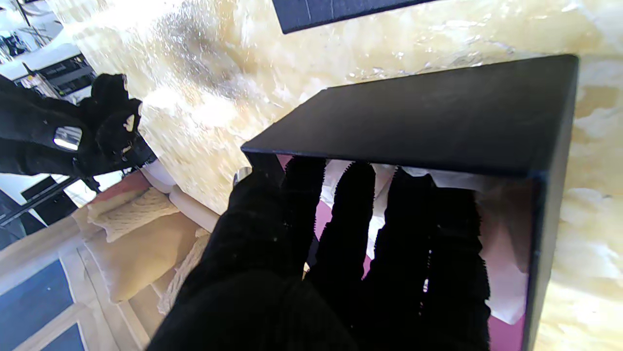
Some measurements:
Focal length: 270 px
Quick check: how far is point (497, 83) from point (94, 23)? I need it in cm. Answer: It comes to 57.5 centimetres.
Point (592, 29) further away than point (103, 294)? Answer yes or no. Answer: No
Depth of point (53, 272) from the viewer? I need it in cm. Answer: The depth is 61.1 centimetres.
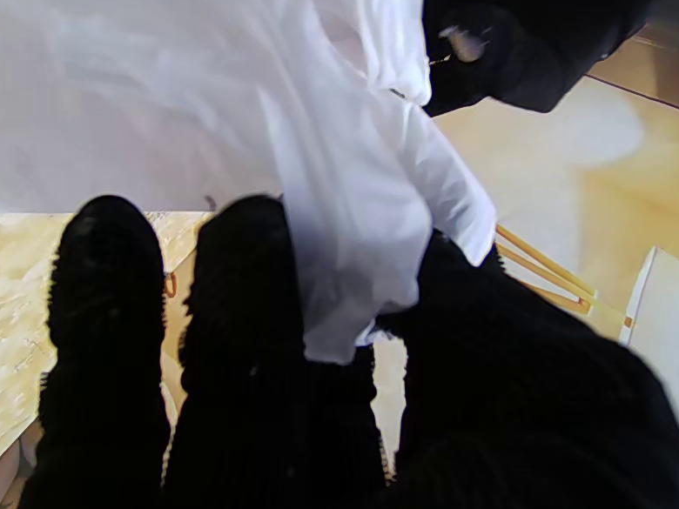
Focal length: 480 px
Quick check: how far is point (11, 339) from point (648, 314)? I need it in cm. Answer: It comes to 58.3 centimetres.
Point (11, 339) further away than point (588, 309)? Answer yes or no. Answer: No
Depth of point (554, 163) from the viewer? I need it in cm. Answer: The depth is 57.1 centimetres.
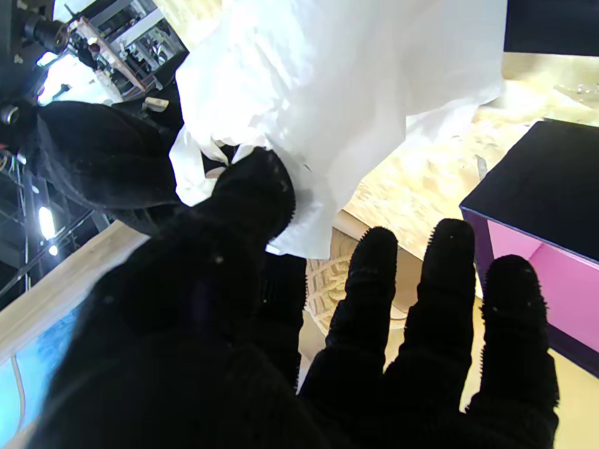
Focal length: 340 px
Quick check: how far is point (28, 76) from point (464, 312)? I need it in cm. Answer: It comes to 24.7 centimetres.
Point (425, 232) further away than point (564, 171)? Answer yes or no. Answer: Yes
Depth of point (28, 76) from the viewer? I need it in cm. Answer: The depth is 19.2 centimetres.
